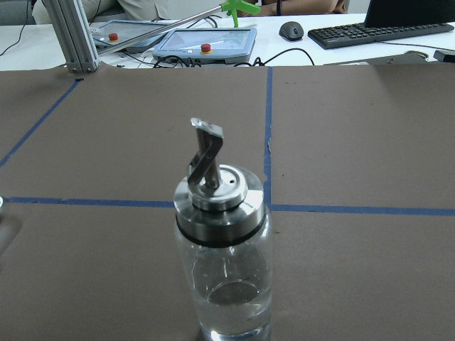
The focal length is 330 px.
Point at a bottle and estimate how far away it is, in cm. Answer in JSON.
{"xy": [223, 226], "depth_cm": 16.8}
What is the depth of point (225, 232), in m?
0.17
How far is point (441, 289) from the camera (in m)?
0.31
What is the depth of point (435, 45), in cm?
97.9
